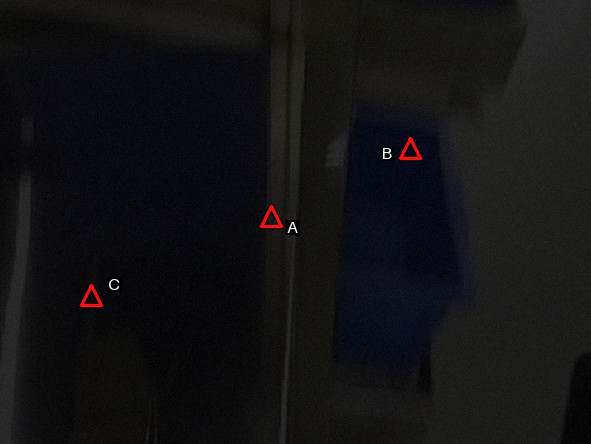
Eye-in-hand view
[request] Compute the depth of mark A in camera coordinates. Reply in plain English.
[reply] Its depth is about 19 in.
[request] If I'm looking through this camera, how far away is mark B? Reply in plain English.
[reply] It's 50 in away.
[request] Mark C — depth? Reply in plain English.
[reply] Its depth is about 17 in.
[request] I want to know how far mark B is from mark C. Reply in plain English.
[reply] It's about 35 in.
